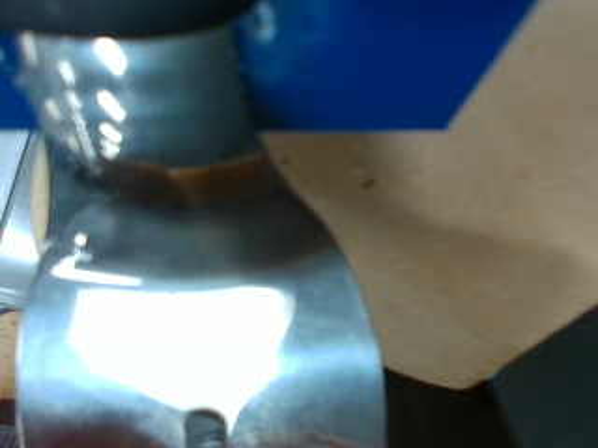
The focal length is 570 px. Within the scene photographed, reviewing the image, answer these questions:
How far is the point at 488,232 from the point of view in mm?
117

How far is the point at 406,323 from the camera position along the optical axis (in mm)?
135

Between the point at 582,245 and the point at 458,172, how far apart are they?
0.033 m

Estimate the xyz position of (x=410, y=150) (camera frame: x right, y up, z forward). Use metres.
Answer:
(0.019, 0.013, 0.105)

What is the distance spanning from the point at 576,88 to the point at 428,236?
0.128 feet

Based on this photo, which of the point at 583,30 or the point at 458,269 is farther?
the point at 458,269

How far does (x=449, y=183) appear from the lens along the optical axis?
0.110 metres

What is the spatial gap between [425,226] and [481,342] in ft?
0.132

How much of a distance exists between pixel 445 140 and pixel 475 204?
17 mm

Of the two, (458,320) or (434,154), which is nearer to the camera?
(434,154)

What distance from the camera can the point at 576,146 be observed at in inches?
4.11

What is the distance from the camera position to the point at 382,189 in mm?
111

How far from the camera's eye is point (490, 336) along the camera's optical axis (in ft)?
0.453

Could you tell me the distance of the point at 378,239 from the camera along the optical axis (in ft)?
0.393

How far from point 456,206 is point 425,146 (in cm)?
1.6

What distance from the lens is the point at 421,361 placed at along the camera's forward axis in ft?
0.471

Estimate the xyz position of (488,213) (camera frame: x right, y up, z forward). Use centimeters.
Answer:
(3.6, 0.2, 11.4)

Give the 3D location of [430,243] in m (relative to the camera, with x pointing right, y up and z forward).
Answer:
(0.026, -0.005, 0.120)

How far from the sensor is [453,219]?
4.55 inches
